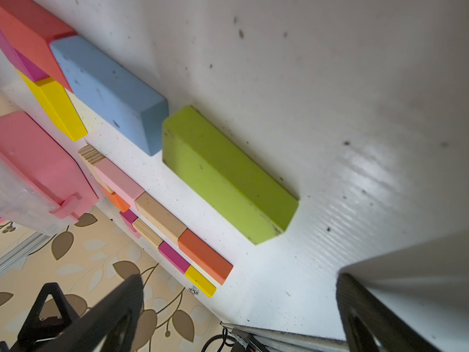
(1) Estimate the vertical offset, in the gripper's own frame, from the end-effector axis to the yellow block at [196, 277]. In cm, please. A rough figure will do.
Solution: 20 centimetres down.
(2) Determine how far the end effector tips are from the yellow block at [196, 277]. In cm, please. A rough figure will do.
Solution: Approx. 26 centimetres.
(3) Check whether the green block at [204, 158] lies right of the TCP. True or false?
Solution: False.
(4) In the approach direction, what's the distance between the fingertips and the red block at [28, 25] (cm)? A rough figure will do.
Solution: Approx. 5 centimetres.
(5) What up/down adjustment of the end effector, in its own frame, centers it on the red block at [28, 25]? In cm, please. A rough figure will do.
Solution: 10 centimetres up.
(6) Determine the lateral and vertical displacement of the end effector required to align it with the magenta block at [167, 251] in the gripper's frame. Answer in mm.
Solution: 120 millimetres left, 166 millimetres down.
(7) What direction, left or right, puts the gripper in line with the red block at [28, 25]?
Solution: Left.
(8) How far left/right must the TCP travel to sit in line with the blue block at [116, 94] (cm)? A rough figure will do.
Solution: 5 centimetres left.
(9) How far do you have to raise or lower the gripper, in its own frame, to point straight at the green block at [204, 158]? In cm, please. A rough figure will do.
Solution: 6 centimetres up.
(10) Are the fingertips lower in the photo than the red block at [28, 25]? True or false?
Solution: True.
